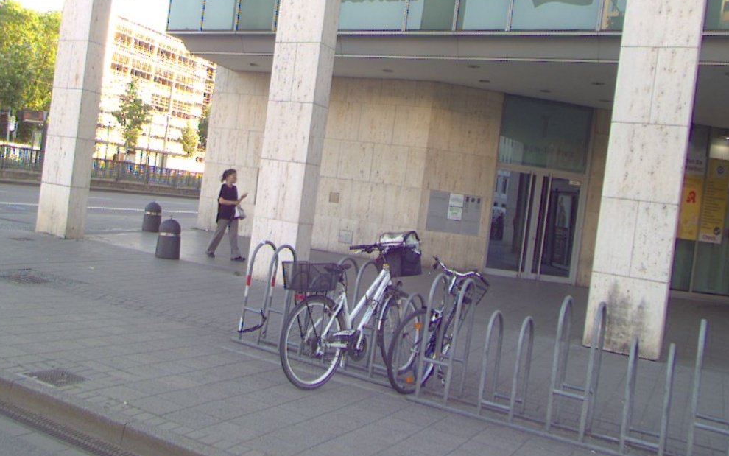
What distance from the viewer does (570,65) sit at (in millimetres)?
13615

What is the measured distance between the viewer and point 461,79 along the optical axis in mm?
16196

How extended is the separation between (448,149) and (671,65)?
8098 millimetres

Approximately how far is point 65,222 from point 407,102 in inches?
323

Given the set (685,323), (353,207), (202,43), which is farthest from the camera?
(353,207)

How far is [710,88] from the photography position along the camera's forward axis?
14293 millimetres

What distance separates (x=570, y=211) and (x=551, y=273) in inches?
71.8

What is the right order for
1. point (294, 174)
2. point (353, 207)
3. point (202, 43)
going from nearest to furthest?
1. point (294, 174)
2. point (202, 43)
3. point (353, 207)

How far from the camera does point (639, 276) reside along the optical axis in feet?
30.8

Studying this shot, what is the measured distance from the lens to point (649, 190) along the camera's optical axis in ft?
30.8

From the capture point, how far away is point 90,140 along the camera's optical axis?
13.6 meters

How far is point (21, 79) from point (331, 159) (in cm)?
2574

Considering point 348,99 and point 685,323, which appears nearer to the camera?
point 685,323

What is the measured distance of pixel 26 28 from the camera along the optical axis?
2864 inches

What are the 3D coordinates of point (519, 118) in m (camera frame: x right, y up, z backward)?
(4.29, 2.99, -21.16)

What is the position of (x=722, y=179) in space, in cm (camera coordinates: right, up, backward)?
(873, 118, -1927)

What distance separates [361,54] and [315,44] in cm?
395

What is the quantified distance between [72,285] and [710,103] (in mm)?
13025

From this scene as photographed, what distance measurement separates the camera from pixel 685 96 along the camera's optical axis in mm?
9216

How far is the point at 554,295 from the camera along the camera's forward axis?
15338 mm

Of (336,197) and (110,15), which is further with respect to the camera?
(336,197)

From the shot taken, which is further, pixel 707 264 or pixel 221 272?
pixel 707 264

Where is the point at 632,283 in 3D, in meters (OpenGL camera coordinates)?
(3.23, -0.64, -9.43)
